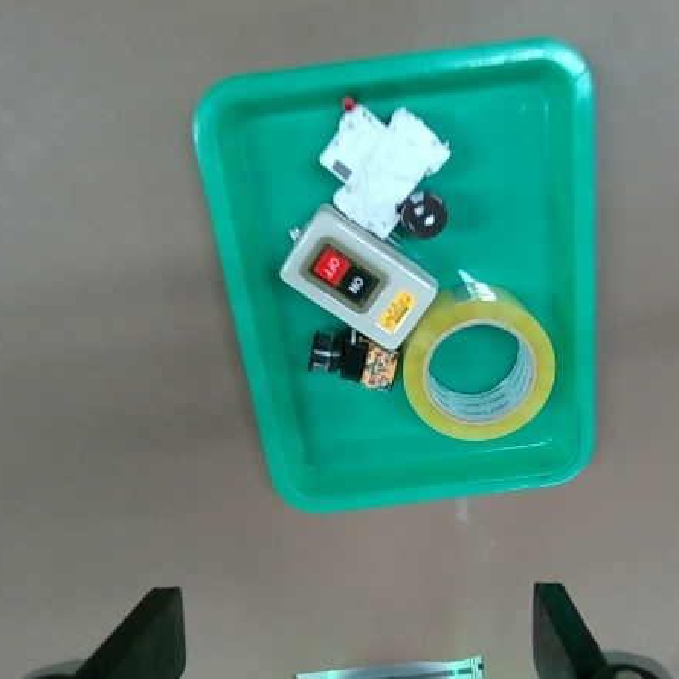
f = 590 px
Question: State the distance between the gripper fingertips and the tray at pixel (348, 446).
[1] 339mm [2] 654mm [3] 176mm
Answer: 1

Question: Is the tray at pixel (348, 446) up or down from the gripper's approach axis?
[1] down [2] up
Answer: 1

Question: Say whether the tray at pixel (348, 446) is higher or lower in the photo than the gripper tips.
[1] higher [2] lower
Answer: 1

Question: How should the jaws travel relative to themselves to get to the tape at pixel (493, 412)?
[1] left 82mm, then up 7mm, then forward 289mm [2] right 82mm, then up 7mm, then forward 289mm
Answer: 2

